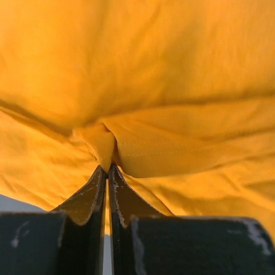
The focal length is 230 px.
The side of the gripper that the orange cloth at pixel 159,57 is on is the right.
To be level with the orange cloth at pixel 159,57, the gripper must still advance 5.0cm.
